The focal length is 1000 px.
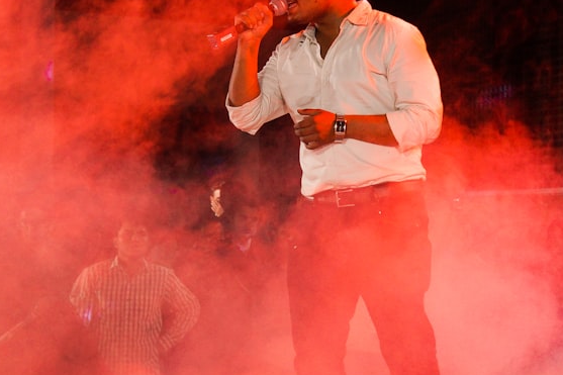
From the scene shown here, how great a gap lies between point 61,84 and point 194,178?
9.82 ft

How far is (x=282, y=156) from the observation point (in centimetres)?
1195

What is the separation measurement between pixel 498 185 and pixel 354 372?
466 centimetres

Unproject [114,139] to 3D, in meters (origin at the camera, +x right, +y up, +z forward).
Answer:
(-1.16, 0.33, 6.95)

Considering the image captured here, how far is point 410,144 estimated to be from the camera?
8.23ft

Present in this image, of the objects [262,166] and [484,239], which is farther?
[262,166]

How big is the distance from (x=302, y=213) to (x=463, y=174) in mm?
7792

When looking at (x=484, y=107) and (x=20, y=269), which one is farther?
(x=484, y=107)

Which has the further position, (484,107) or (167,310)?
(484,107)

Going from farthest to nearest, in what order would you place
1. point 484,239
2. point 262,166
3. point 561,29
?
point 262,166, point 561,29, point 484,239

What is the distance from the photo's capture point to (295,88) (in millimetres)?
2726

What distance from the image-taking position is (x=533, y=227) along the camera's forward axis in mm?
8908

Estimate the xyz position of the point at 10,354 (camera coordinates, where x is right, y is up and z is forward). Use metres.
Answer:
(-1.07, -0.66, 3.96)

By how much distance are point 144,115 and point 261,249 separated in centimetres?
330

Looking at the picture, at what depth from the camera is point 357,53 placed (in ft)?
8.56

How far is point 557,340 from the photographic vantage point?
664cm

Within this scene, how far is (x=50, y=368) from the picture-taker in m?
4.06

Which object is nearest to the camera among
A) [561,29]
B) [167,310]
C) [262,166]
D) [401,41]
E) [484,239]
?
[401,41]

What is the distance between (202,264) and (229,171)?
5.49m

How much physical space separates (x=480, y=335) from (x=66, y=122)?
10.7 ft

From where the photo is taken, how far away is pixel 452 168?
415 inches

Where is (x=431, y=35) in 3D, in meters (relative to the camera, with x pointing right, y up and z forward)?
(1.67, 1.70, 11.28)

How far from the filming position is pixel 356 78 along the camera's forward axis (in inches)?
103
